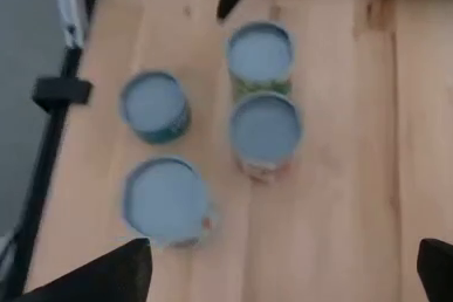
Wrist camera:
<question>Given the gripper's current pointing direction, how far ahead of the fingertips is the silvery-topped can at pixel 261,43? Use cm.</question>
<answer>About 27.2 cm along the axis.</answer>
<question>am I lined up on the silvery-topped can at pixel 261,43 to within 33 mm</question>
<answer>No.</answer>
